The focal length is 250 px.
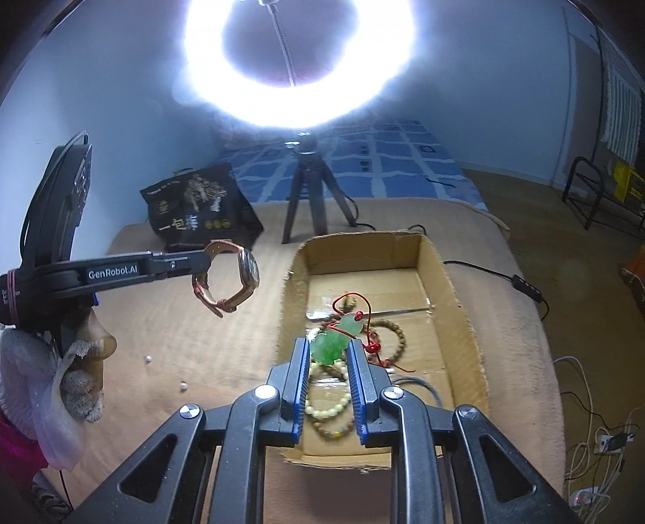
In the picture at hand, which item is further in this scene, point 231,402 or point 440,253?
point 440,253

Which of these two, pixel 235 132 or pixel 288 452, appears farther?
pixel 235 132

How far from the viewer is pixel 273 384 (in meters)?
0.083

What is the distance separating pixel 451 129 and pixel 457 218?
127.7 cm

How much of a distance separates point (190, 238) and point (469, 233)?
1.766ft

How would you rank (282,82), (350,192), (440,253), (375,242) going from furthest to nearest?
(350,192), (440,253), (375,242), (282,82)

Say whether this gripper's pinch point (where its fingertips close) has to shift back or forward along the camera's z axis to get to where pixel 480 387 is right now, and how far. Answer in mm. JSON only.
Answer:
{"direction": "forward", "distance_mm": 41}

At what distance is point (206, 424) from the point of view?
2.43 inches

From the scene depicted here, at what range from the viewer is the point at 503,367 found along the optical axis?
22.8cm

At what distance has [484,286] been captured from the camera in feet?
1.028

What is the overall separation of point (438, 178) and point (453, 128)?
42.33 inches

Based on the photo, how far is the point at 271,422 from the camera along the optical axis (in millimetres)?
67

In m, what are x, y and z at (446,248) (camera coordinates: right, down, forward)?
(0.204, -0.053, 0.377)

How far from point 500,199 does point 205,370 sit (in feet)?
5.039

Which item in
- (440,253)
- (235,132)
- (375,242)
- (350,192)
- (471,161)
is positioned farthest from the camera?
(471,161)

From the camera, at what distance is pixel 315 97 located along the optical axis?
22.5 centimetres

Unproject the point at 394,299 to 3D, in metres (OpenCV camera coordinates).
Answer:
(0.091, 0.025, 0.313)

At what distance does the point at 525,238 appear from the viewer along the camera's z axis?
869 mm

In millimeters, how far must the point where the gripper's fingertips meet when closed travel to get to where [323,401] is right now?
135

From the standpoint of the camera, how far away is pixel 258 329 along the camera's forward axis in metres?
0.313

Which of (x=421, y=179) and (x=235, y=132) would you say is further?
(x=235, y=132)

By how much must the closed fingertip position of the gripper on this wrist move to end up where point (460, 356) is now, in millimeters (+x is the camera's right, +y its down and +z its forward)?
(136, 41, 85)

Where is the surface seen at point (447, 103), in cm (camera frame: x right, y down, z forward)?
(75.6, -108.8, 110.0)

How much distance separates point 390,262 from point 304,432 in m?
0.249

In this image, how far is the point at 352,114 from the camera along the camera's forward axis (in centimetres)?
86.6

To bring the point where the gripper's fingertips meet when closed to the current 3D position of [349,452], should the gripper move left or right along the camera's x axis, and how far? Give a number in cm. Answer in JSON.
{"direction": "right", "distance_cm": 2.2}

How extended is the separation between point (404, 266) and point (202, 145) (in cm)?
106.0
